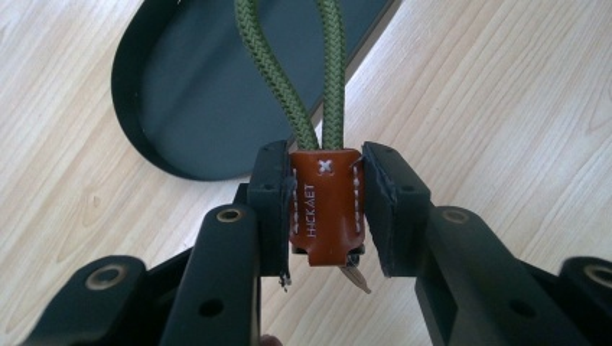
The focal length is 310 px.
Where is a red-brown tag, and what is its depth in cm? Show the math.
Position in the image: (328, 232)
Endpoints: (327, 150), (327, 264)
Span in the image = 264 - 150 = 114 px
Real span ≈ 3.7 cm
Distance from the camera = focal length × real span / span in the image = 310 × 3.7 / 114 = 10.1 cm
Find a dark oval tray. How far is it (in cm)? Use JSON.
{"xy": [198, 110], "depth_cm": 26.5}
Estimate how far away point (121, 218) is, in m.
0.269
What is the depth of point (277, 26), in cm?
26.2
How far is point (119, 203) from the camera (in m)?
0.269
